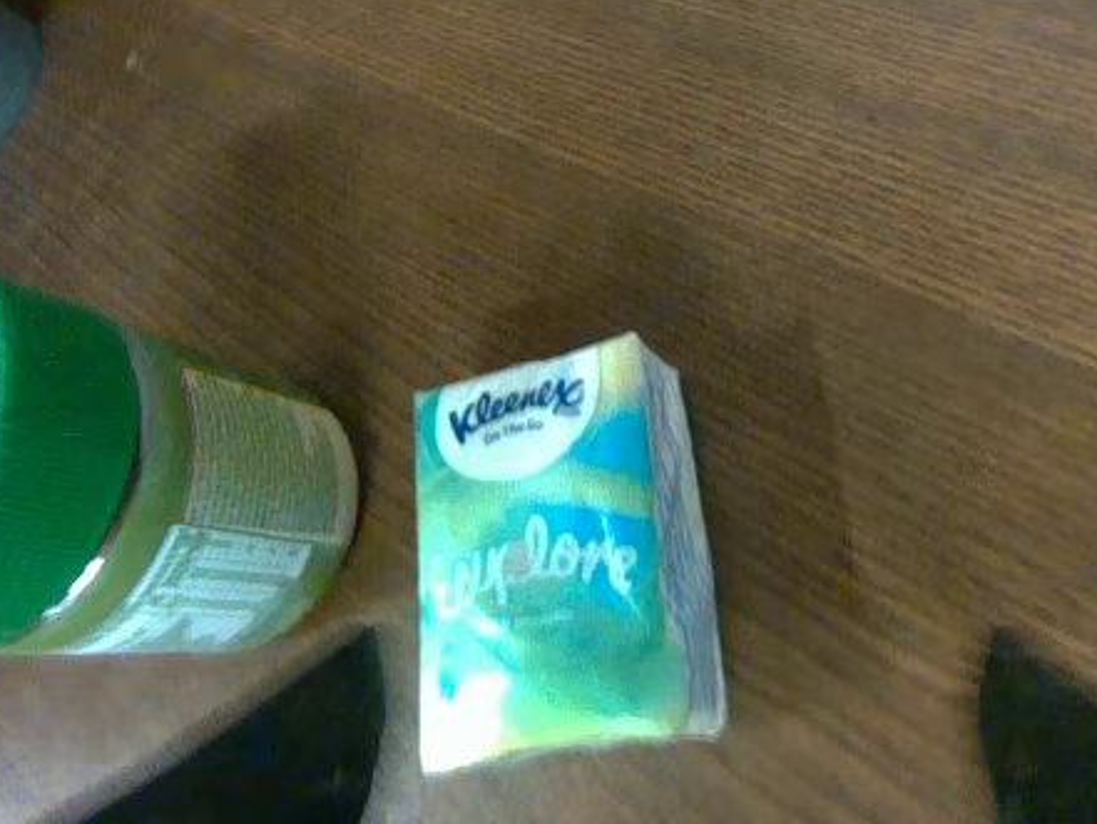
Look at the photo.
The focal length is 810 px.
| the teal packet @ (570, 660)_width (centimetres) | 5.5 |
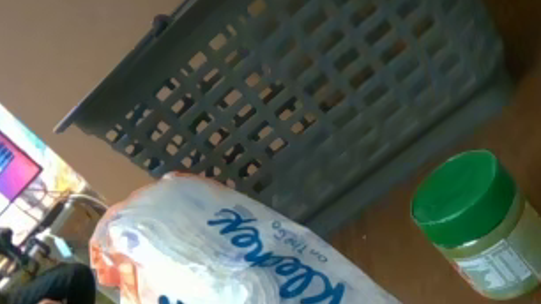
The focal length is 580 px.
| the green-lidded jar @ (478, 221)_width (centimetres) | 5.9 |
